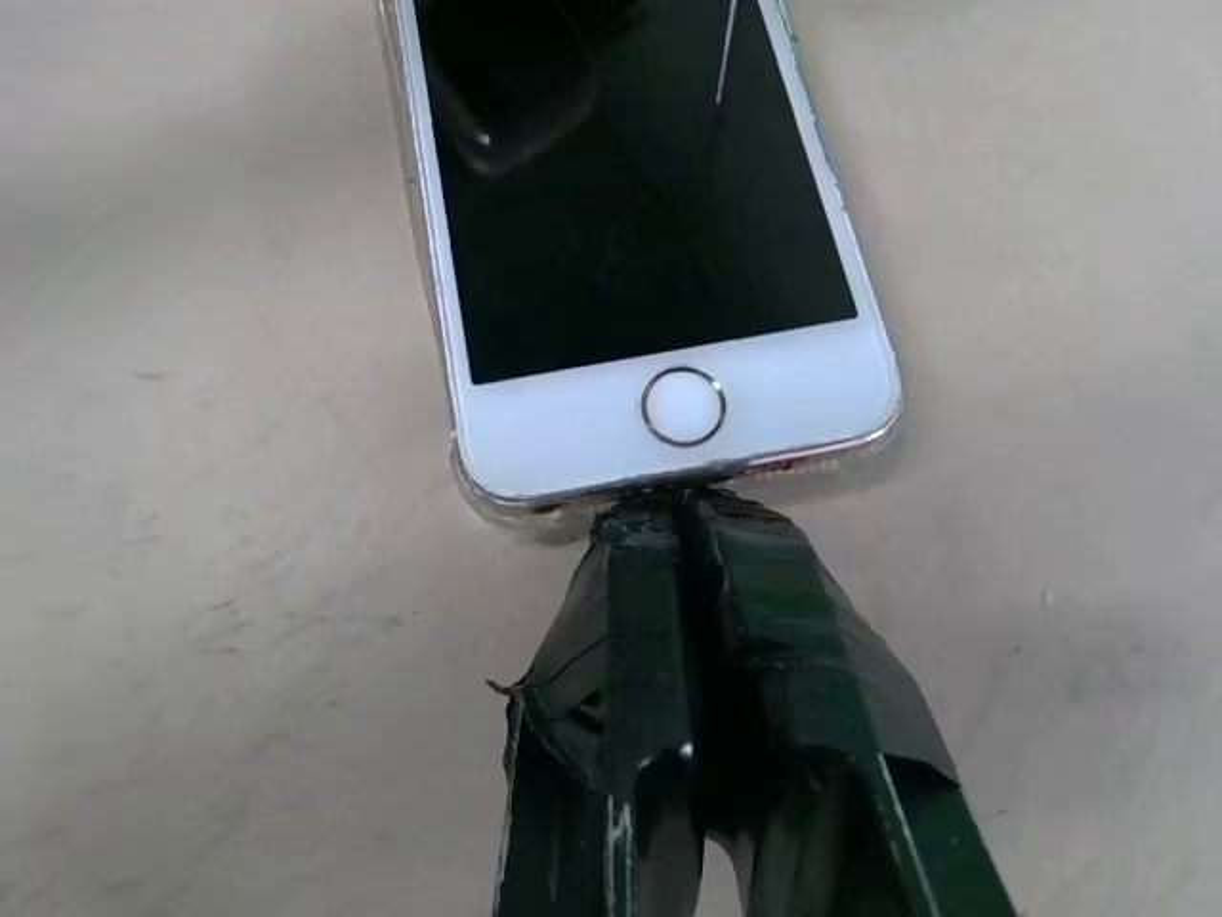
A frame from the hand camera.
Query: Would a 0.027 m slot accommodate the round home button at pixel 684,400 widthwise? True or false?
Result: True.
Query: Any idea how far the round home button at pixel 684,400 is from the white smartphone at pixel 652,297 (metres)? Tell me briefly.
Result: Roughly 0.015 m.
